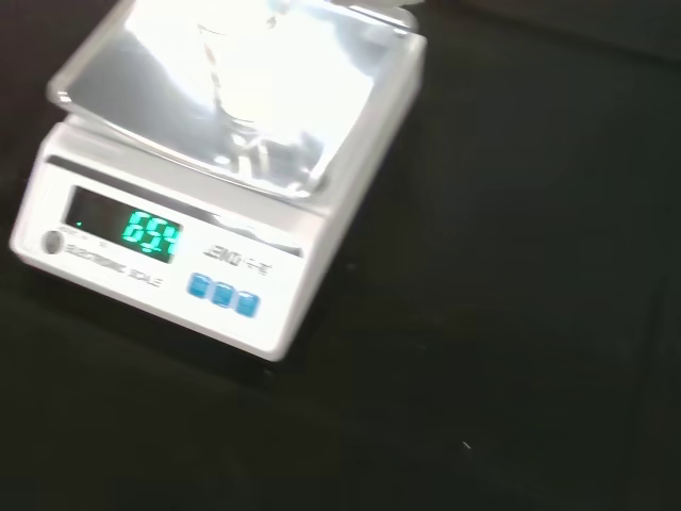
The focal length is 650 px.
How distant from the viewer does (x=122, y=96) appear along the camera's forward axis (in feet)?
1.320

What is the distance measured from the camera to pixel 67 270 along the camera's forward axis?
1.340 feet

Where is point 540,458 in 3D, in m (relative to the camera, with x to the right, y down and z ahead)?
(0.113, 0.117, 0.378)

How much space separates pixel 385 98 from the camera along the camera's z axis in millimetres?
419

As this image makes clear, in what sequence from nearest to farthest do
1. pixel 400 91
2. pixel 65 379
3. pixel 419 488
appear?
pixel 419 488 < pixel 65 379 < pixel 400 91

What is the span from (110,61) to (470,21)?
11.01 inches

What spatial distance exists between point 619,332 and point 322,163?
0.214m

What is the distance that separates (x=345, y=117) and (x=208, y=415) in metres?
0.198

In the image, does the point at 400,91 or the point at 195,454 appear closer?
the point at 195,454

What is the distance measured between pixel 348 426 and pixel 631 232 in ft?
0.756

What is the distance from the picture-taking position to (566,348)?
0.407 m

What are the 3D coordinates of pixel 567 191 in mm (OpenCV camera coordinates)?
(156, -46, 455)

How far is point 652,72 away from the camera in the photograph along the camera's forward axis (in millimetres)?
499

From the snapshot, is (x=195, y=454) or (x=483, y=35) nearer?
(x=195, y=454)

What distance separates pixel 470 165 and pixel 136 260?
0.237 metres

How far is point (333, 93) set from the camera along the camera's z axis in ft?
1.326

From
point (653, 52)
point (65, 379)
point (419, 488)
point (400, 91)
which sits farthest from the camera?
point (653, 52)

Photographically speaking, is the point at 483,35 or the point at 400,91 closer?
the point at 400,91

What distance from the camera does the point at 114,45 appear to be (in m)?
0.420

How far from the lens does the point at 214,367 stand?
40.4 cm

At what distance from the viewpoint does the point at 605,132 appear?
0.476m

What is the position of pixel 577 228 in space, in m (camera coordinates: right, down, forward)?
(0.158, -0.019, 0.443)

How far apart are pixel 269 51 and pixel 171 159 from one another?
0.099 metres
